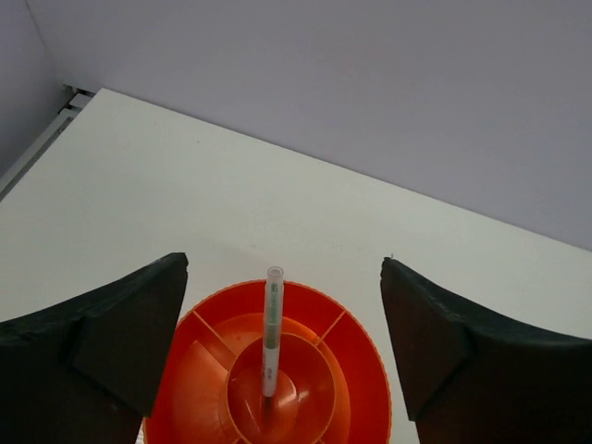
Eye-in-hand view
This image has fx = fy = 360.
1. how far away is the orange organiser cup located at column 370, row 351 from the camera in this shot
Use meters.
Approx. 0.244 meters.
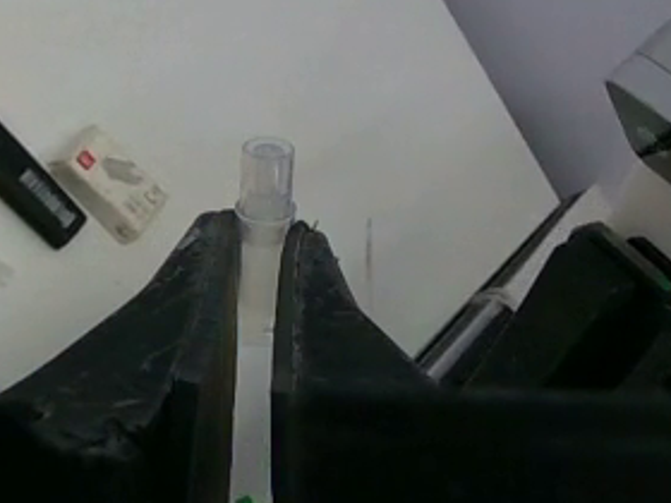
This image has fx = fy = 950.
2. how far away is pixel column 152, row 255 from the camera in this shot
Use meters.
Approx. 0.485 meters.
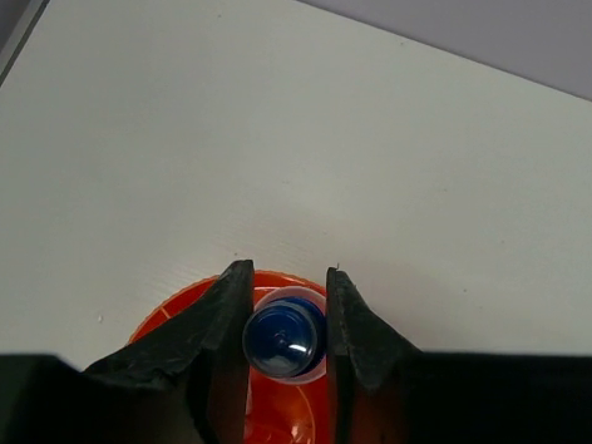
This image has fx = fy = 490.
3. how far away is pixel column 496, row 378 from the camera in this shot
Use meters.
Approx. 0.033 meters.
